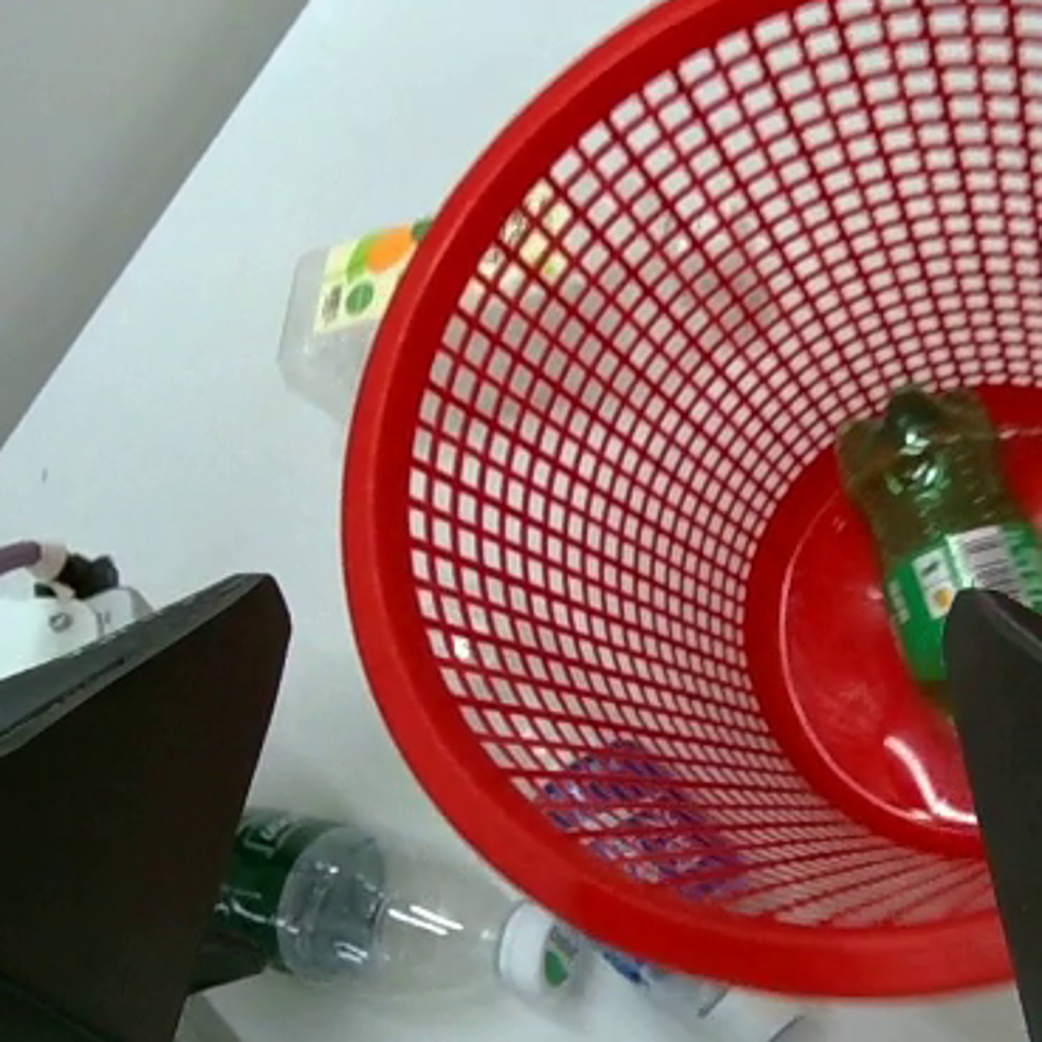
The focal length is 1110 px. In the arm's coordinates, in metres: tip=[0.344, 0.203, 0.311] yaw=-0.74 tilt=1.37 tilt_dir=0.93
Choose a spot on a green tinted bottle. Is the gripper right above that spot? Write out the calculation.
Green tinted bottle: pixel (941, 521)
Going straight down, the gripper lands at: (1000, 869)
Gap right in the image ≈ 0.002 m
Gap up in the image ≈ 0.113 m
Image right, in the arm's axes = (cos(yaw), sin(yaw)) = (cos(-0.74), sin(-0.74)) = (0.738, -0.674)
Image up, in the arm's axes = (-sin(yaw), cos(yaw)) = (0.674, 0.738)
Move = gap right × image right + gap up × image up = 0.002 × (0.738, -0.674) + 0.113 × (0.674, 0.738) = (0.078, 0.082) m
Goal = tip + move = (0.344, 0.203) + (0.078, 0.082) = (0.422, 0.285) m
Length of the move = √(0.078² + 0.082²) = 0.113 m
Lined up (within 0.02 m)? 0.113 ≥ 0.02, so no
